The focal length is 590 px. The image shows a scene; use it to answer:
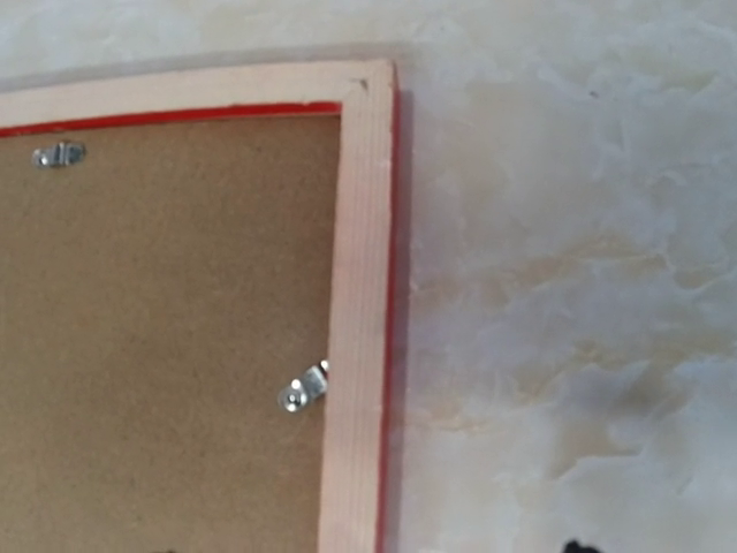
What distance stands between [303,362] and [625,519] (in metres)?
0.11

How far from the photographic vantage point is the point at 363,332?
16.4cm

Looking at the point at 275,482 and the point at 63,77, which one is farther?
the point at 63,77

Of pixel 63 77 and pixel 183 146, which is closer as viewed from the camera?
pixel 183 146

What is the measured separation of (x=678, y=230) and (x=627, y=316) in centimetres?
3.3

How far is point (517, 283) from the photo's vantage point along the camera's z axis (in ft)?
0.58

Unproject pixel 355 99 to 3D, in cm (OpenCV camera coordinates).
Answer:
(-0.2, -5.5, 18.0)

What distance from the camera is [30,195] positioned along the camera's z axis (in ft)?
0.66

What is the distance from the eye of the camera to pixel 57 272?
0.19 m

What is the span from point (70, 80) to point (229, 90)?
8.5 centimetres

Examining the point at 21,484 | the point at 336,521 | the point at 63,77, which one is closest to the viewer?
the point at 336,521

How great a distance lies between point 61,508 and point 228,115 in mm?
142

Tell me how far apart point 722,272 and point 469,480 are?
0.338 ft

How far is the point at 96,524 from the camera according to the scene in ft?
0.56

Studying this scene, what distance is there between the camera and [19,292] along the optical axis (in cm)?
19.2

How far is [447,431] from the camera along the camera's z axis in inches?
6.77

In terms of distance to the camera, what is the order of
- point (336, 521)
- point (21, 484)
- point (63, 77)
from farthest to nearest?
point (63, 77) > point (21, 484) > point (336, 521)

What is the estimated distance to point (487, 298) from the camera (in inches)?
7.02

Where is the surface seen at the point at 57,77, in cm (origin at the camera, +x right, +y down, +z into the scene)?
(-12.8, -8.3, 22.3)

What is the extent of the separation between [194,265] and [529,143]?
11.6 cm

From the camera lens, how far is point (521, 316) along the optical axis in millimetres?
176

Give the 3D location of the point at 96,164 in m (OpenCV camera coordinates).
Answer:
(-0.096, -0.040, 0.198)

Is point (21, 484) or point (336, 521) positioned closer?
point (336, 521)
